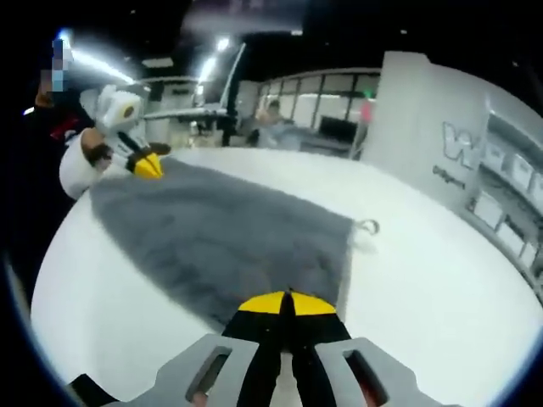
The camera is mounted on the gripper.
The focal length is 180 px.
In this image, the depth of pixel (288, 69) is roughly 402.9 cm.
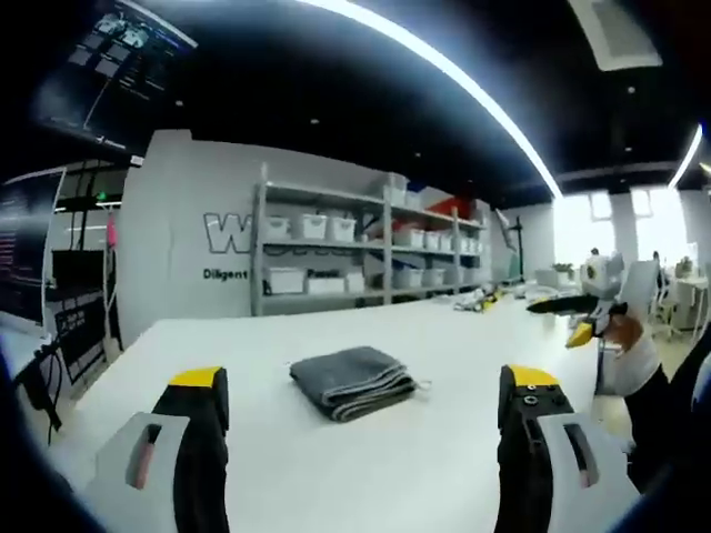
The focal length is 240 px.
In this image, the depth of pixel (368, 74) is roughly 170.6 cm.
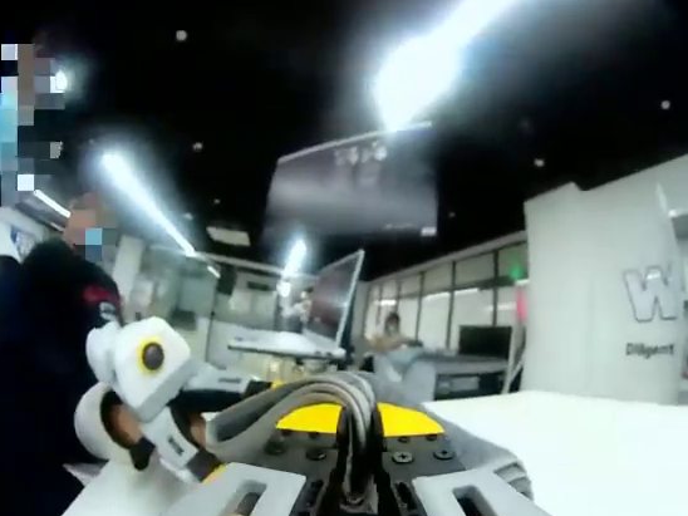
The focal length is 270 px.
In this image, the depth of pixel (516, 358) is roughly 215.5 cm.
